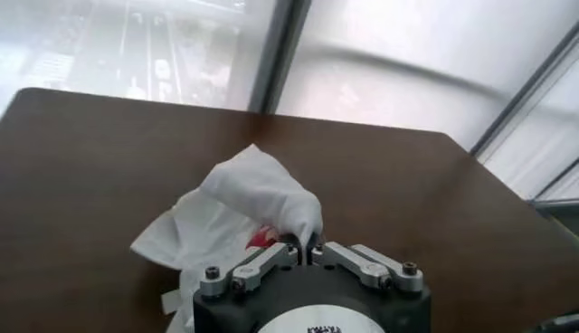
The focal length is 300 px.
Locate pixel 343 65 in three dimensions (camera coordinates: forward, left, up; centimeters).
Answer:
(95.7, -16.9, 32.8)

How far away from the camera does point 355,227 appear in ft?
1.776

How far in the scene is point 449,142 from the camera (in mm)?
988

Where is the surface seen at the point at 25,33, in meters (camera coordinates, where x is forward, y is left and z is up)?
(0.611, 0.549, 0.278)

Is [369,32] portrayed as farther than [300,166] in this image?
Yes

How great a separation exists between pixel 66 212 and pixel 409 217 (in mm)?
587

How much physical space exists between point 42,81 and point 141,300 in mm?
629

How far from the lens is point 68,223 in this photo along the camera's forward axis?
0.376 m

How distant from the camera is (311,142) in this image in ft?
2.303

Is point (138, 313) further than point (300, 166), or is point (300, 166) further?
point (300, 166)

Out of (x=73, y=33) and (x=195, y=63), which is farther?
(x=195, y=63)

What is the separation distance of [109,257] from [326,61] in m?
0.792

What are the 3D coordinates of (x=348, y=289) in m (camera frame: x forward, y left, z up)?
(0.157, -0.031, -0.064)

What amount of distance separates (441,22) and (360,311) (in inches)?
42.41

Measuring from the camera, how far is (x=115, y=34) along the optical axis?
672 millimetres

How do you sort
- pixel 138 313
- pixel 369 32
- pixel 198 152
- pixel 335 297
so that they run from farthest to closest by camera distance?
pixel 369 32 → pixel 198 152 → pixel 138 313 → pixel 335 297

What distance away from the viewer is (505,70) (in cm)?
116.0

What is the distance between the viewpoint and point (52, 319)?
0.297 meters

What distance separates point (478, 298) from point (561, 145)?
5.172ft

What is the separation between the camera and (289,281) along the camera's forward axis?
0.163 meters

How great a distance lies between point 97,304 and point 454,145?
102.8 centimetres

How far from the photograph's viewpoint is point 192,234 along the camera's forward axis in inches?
12.47

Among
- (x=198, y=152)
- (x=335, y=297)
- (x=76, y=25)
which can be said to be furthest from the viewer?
(x=76, y=25)
